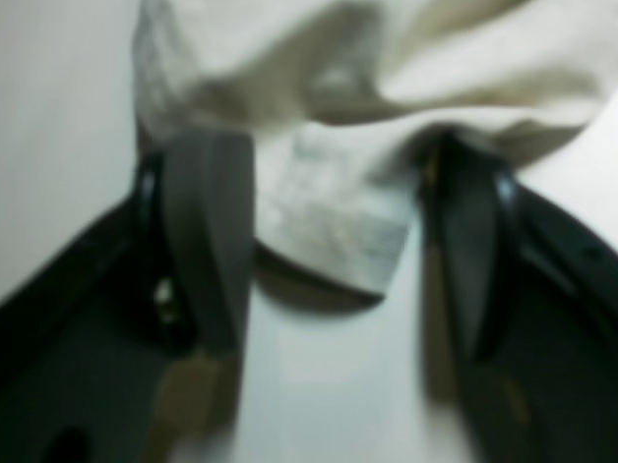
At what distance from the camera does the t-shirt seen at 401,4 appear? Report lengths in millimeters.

~126 mm

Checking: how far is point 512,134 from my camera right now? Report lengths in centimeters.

~12.4 cm

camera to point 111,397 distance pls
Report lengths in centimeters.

~7.9 cm

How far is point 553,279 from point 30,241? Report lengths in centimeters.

~15.8 cm

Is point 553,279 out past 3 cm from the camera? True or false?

true

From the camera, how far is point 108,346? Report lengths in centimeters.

~7.8 cm

